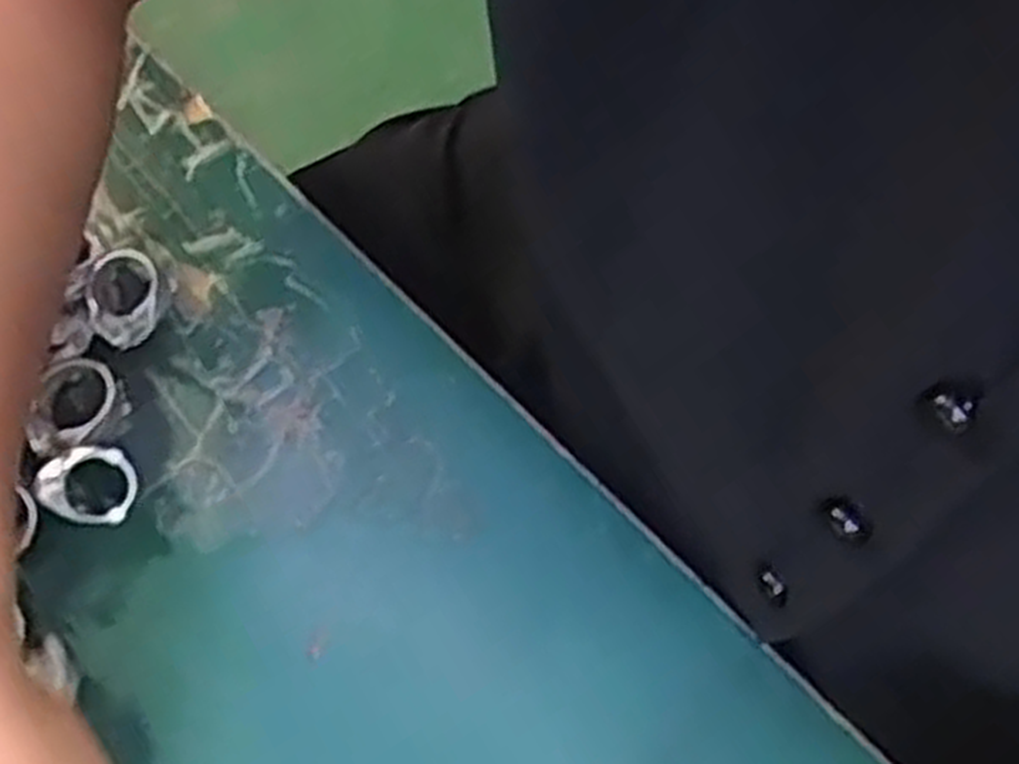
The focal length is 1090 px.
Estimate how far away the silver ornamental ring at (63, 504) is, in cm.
33.1
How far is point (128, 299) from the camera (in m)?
0.340
